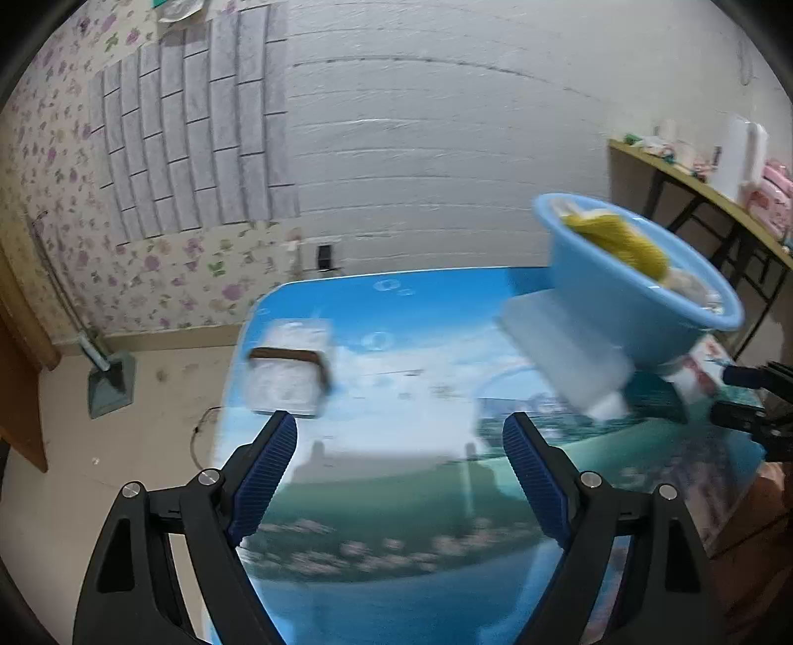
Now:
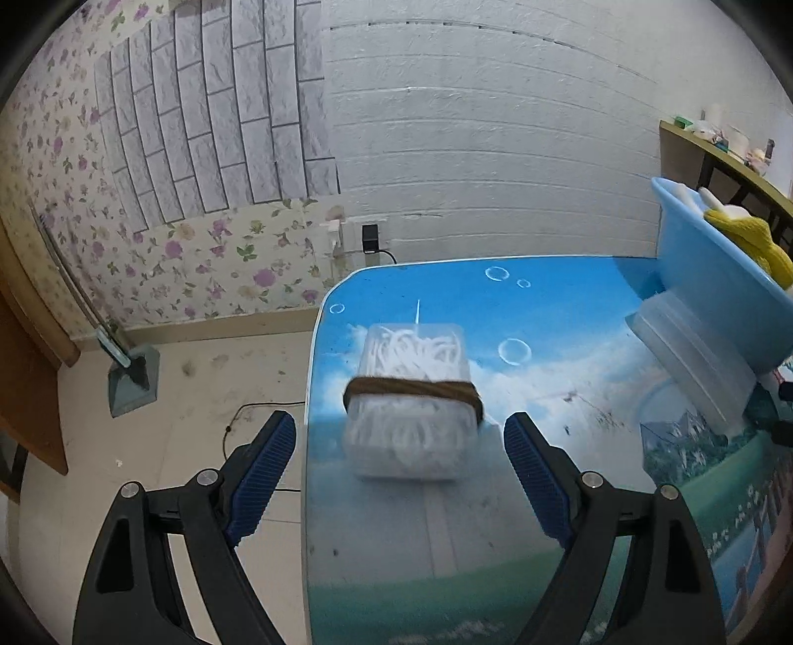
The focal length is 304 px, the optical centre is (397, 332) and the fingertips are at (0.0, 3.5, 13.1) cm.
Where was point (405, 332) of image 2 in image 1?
[295, 324]
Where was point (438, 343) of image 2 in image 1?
[316, 332]
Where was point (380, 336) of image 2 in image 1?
[278, 326]
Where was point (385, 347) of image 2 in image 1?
[279, 332]
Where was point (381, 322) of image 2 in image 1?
[283, 318]
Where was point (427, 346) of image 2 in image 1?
[307, 333]
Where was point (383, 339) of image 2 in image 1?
[279, 328]
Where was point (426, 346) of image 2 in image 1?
[306, 333]
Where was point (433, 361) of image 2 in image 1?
[307, 343]
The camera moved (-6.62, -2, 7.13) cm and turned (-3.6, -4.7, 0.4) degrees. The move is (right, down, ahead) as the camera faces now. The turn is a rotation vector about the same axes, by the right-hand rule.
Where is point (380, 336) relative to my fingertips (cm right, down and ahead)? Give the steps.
Match in image 1: (278, 326)
Lens distortion: too large to triangulate
Estimated depth ~ 15.4 cm
Right of the camera = (x - centre x) * depth / focal length = (380 - 397) * 15.4 / 304 = -0.9 cm
Down from the camera = (y - centre y) * depth / focal length = (336 - 332) * 15.4 / 304 = 0.2 cm
From the fingertips = (right, down, depth) - fingertips = (-0.9, 0.2, 15.4) - (0.0, 3.5, 13.1) = (-0.9, -3.3, 2.3) cm
Would closing now pinch that exact spot? no
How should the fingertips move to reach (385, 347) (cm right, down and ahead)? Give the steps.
Match in image 1: (279, 332)
Lens distortion: too large to triangulate
Estimated depth ~ 14.9 cm
Right of the camera = (x - centre x) * depth / focal length = (385 - 397) * 14.9 / 304 = -0.6 cm
Down from the camera = (y - centre y) * depth / focal length = (347 - 332) * 14.9 / 304 = 0.7 cm
From the fingertips = (right, down, depth) - fingertips = (-0.6, 0.7, 14.9) - (0.0, 3.5, 13.1) = (-0.6, -2.8, 1.8) cm
Would closing now pinch that exact spot? no
